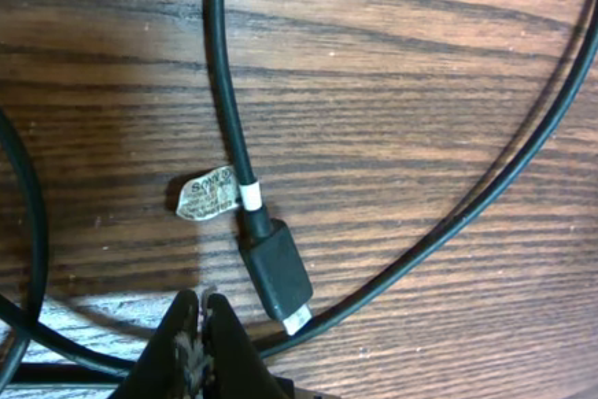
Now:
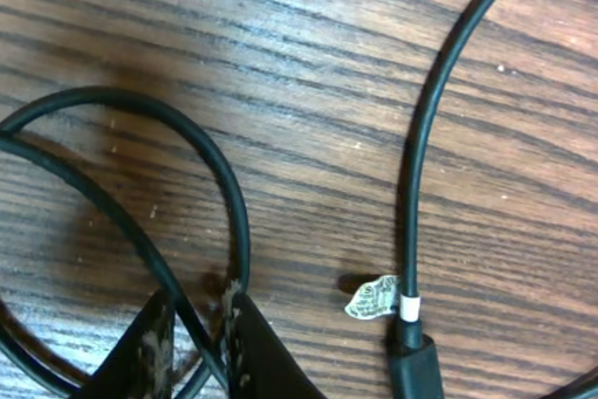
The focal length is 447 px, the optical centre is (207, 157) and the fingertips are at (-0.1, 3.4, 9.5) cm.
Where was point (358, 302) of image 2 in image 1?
[187, 203]
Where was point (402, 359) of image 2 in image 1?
[252, 250]
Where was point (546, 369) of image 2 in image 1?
[411, 223]
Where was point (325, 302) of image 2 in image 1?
[161, 211]
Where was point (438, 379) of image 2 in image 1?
[297, 261]
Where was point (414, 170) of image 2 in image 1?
[217, 41]
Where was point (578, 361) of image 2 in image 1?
[440, 207]
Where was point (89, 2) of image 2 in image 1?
out of view
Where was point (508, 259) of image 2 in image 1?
[350, 121]
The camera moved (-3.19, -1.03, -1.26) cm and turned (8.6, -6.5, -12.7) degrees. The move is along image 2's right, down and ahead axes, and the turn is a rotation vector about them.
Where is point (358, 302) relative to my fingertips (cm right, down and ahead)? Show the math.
Match in image 1: (187, 203)
Lens distortion: small
Corrected for the turn = (187, 203) rotated by (-8.6, 6.5, 12.7) degrees = (220, 272)
Parallax in x = 220 − 358 = -138 px
Pixels from centre = 220 − 207 = 13 px
Depth = (focal length × move right − pixels from centre × move ahead) ÷ parallax = (447 × (-3.19) − 13 × (-1.26)) ÷ (-138) = (-1425.93 − (-16.38)) ÷ (-138) = -1409.55 ÷ (-138) = 10.2 cm
Right of the camera = (x − centre x) × depth ÷ focal length = (358 − 207) × 10.2 ÷ 447 = 3.4 cm
Down from the camera = (y − centre y) × depth ÷ focal length = (302 − 157) × 10.2 ÷ 447 = 3.3 cm
From the fingertips = (right, down, depth) − fingertips = (3.4, 3.3, 10.2) − (-0.1, 3.4, 9.5) = (3.5, -0.1, 0.7) cm
If I closed now, would that point be between the fingertips? maybe
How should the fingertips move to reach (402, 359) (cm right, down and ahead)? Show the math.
Match in image 1: (252, 250)
Lens distortion: small
Corrected for the turn = (252, 250) rotated by (-8.6, 6.5, 12.7) degrees = (276, 339)
Parallax in x = 276 − 402 = -126 px
Pixels from centre = 276 − 207 = 69 px
Depth = (focal length × move right − pixels from centre × move ahead) ÷ parallax = (447 × (-3.19) − 69 × (-1.26)) ÷ (-126) = (-1425.93 − (-86.94)) ÷ (-126) = -1338.99 ÷ (-126) = 10.6 cm
Right of the camera = (x − centre x) × depth ÷ focal length = (402 − 207) × 10.6 ÷ 447 = 4.6 cm
Down from the camera = (y − centre y) × depth ÷ focal length = (359 − 157) × 10.6 ÷ 447 = 4.8 cm
From the fingertips = (right, down, depth) − fingertips = (4.6, 4.8, 10.6) − (-0.1, 3.4, 9.5) = (4.7, 1.4, 1.1) cm
If I closed now, would that point be between the fingertips? maybe
